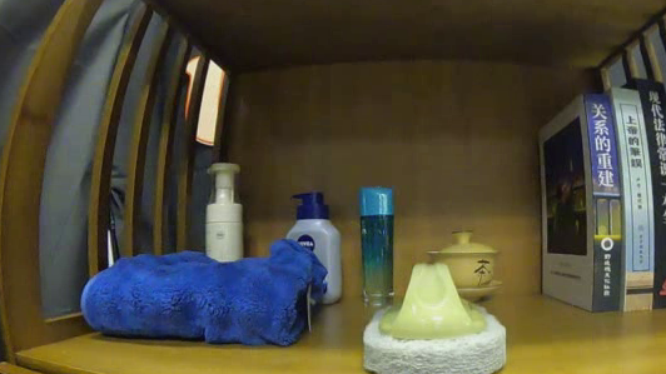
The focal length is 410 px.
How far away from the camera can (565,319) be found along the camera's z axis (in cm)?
30.7

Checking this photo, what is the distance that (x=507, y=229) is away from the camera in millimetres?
530

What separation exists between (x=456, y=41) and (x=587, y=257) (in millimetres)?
383

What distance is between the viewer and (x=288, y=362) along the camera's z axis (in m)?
0.233

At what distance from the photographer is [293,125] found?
2.010 ft

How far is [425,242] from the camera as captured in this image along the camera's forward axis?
0.549 meters

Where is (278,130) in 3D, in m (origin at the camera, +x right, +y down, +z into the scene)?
(-0.084, -0.099, 0.616)

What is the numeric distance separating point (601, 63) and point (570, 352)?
53.9cm

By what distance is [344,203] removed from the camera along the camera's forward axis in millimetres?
578

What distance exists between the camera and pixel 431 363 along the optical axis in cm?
17.8

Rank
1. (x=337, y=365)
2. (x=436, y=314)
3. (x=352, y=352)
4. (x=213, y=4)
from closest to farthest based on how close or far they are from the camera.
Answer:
(x=436, y=314) → (x=337, y=365) → (x=352, y=352) → (x=213, y=4)

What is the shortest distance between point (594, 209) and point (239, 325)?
0.342 meters

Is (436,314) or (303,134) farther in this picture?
(303,134)

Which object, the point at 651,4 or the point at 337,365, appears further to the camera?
the point at 651,4

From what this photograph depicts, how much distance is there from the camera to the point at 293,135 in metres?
0.610

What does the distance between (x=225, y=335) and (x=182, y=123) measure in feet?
1.091

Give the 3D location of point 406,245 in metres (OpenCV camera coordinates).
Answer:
(0.100, 0.092, 0.553)
